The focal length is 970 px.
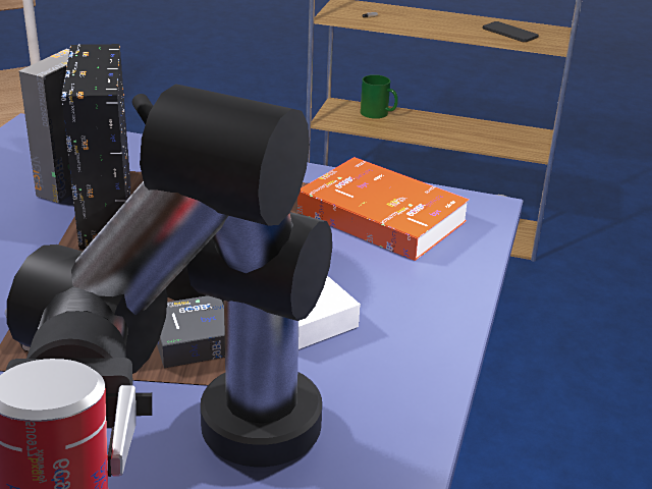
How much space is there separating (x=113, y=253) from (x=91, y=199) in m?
0.44

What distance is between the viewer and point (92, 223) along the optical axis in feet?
3.83

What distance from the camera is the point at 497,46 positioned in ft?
8.48

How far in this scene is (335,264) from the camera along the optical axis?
1.18m

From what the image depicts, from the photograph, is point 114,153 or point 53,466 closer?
point 53,466

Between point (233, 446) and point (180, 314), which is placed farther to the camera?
point (180, 314)

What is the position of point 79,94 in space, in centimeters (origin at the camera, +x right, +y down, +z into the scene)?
(-27.3, -16.7, 108.2)

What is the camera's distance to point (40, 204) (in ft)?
4.18

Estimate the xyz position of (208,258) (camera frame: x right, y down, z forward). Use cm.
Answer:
(-9.6, 1.1, 79.5)

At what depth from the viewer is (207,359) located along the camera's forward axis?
100.7cm

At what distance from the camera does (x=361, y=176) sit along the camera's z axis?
1.30m

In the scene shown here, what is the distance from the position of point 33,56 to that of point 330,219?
1817 millimetres

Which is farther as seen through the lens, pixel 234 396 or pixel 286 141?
pixel 234 396

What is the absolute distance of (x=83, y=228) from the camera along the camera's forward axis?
1.17m

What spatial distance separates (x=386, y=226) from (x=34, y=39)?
6.182ft

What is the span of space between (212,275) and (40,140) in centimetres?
53.7

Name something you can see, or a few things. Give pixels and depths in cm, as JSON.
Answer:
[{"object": "book", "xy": [383, 207], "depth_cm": 123.1}, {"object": "box", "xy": [96, 136], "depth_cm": 110.8}]

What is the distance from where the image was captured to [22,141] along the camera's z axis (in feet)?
4.69
